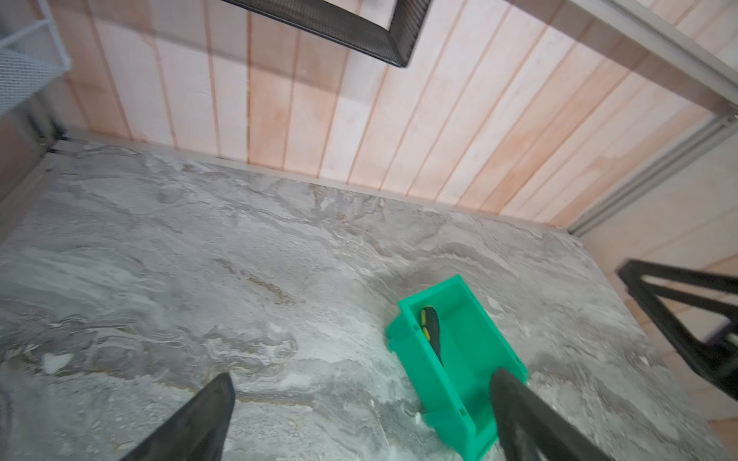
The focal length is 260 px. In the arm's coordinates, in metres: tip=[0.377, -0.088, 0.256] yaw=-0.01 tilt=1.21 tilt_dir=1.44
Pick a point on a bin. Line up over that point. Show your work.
Bin: at (467, 350)
Going straight down, the gripper lands at: (287, 447)
Gap right in the picture ~ 0.242 m
Gap up in the picture ~ 0.108 m
Picture right, in the arm's axes = (cos(yaw), sin(yaw)) = (cos(-0.01), sin(-0.01)) = (1.000, -0.010)
Picture up, in the arm's axes = (-sin(yaw), cos(yaw)) = (0.010, 1.000)
Move = gap right * picture right + gap up * picture up = 0.242 * (1.000, -0.010) + 0.108 * (0.010, 1.000) = (0.243, 0.106) m
New position = tip + move = (0.377, -0.088) + (0.243, 0.106) = (0.620, 0.018) m
Distance to move = sqrt(0.243**2 + 0.106**2) = 0.265 m
Already lined up (within 0.02 m)? 0.265 >= 0.02, so no
